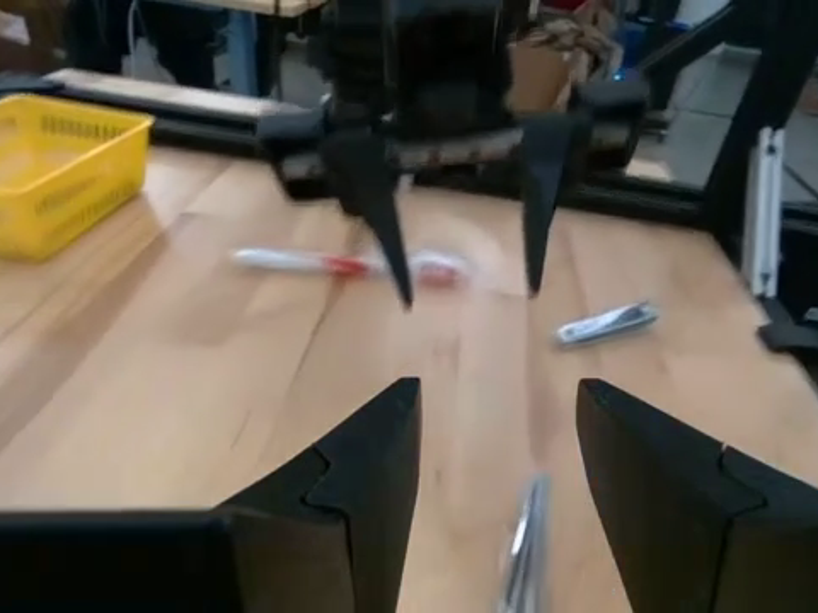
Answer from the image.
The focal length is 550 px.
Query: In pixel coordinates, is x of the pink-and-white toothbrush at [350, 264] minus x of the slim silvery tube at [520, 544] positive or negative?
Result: Negative.
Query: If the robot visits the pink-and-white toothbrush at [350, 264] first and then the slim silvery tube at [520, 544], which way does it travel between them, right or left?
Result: Right.
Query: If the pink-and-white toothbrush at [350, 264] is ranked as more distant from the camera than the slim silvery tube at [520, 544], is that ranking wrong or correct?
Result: Correct.
